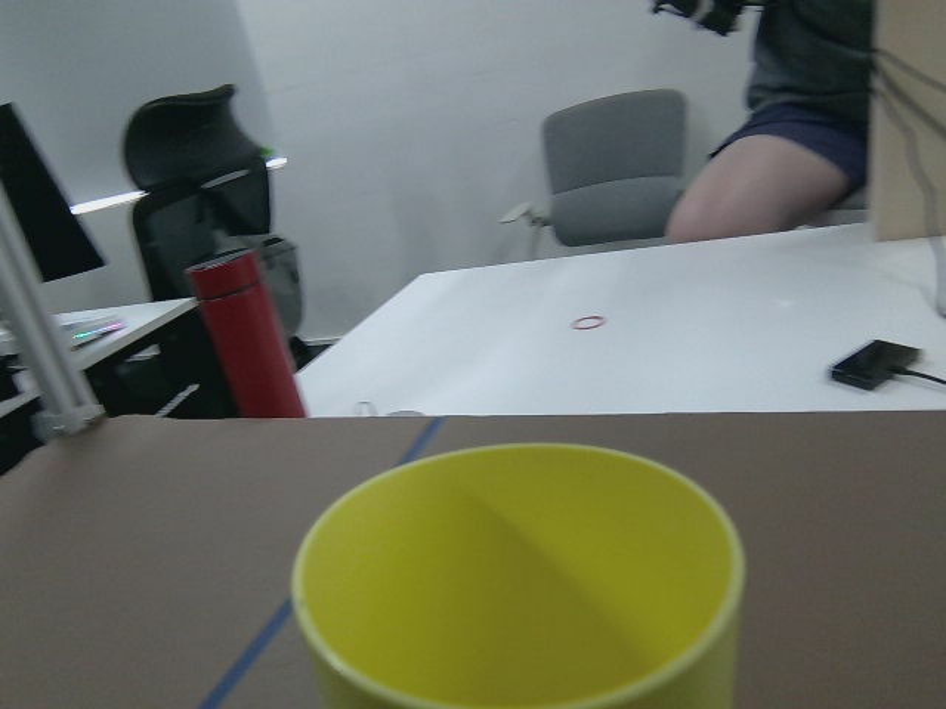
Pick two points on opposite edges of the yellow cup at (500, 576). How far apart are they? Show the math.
Actual size ≈ 7.5 cm
Edge pixels: (293, 576), (742, 576)
Apparent size = 742 - 293 = 449 px
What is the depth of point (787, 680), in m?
0.265
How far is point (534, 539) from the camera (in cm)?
14.2
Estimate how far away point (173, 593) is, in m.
0.411
